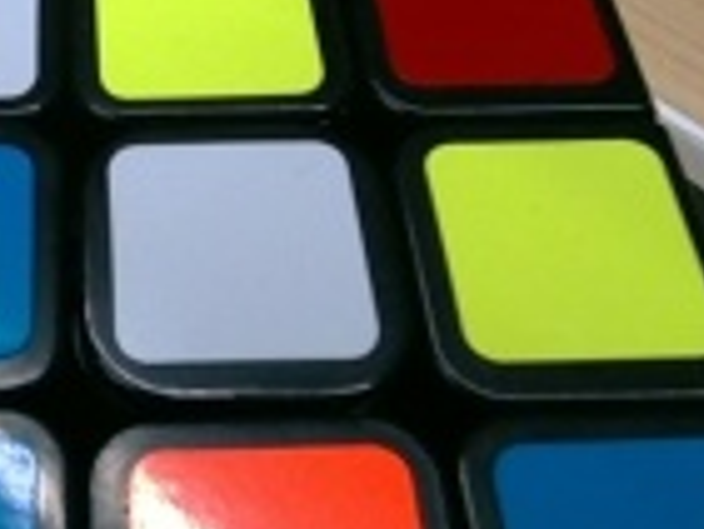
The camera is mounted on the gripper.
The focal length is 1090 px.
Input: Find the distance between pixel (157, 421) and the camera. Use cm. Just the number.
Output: 6.8
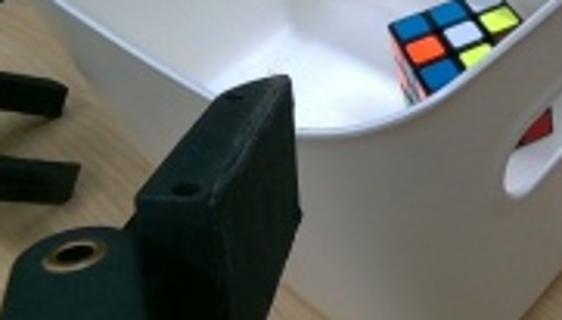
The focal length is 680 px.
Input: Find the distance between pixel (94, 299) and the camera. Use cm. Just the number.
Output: 6.6
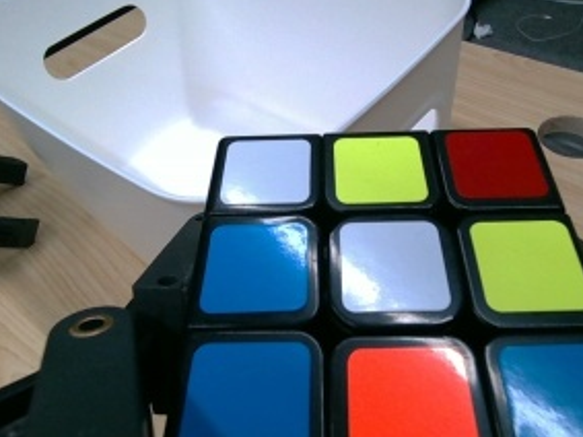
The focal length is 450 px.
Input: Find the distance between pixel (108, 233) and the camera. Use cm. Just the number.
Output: 35.5
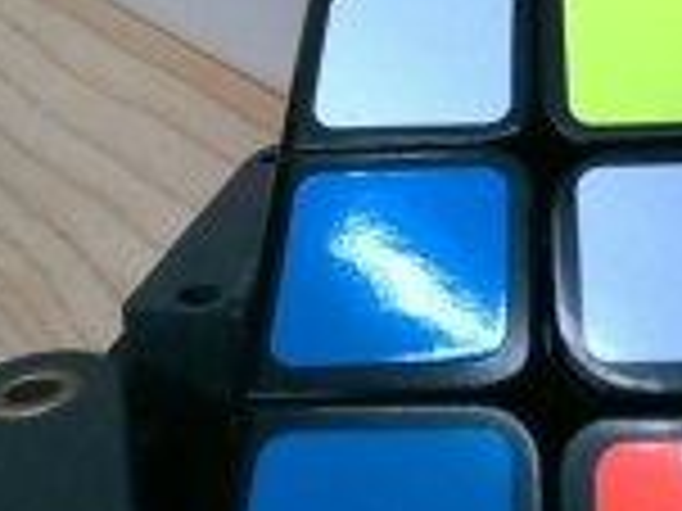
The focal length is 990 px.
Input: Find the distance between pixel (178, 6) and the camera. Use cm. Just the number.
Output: 17.1
